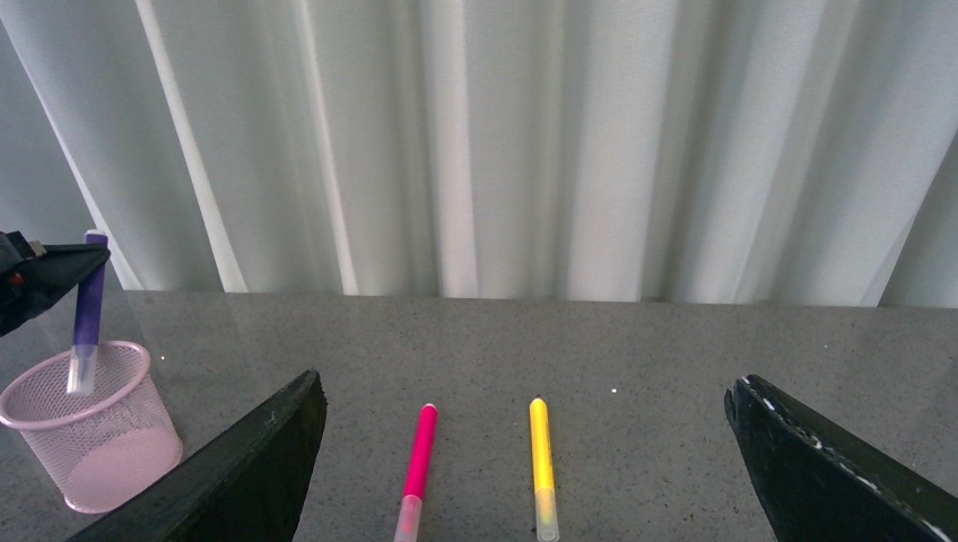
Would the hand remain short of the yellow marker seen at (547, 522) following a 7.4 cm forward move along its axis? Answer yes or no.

yes

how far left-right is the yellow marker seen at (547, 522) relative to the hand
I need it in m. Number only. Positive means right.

0.040

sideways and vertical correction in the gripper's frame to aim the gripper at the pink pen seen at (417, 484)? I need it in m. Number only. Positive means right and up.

(-0.059, -0.262)

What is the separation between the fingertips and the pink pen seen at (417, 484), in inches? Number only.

12.7

